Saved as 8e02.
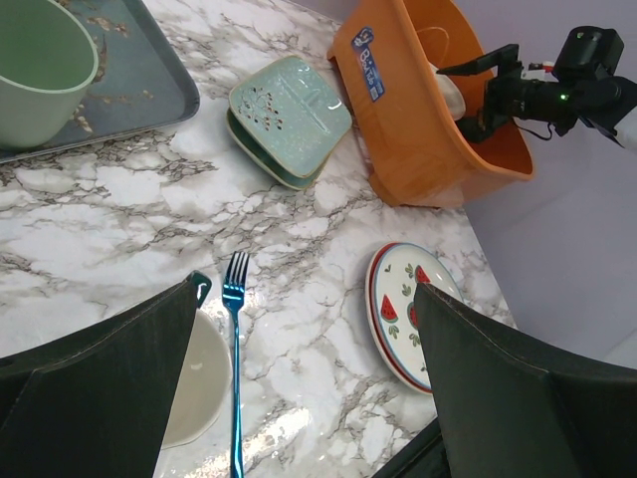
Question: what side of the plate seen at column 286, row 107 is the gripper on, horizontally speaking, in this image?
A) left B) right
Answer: B

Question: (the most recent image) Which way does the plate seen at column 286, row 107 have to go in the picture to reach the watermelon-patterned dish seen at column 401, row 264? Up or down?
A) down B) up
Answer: A

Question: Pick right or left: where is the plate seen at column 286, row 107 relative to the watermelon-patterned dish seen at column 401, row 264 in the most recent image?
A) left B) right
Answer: A

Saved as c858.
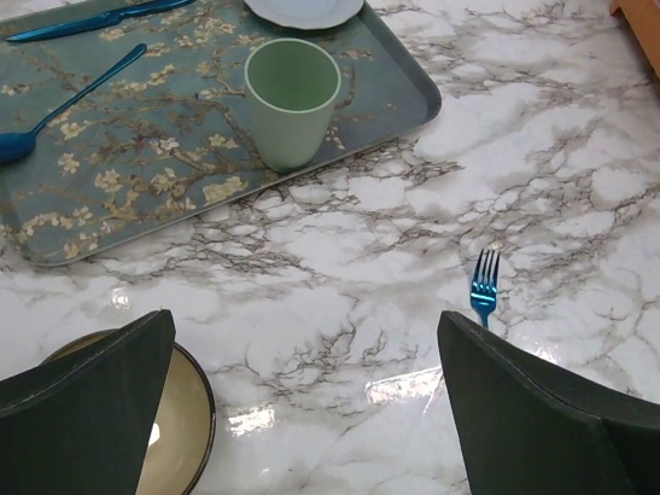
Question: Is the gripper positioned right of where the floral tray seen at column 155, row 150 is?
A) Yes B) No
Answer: A

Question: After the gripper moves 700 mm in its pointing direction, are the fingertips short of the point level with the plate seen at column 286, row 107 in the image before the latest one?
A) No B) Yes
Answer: A

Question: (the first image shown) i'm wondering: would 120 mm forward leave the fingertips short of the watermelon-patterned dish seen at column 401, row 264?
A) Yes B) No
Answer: A

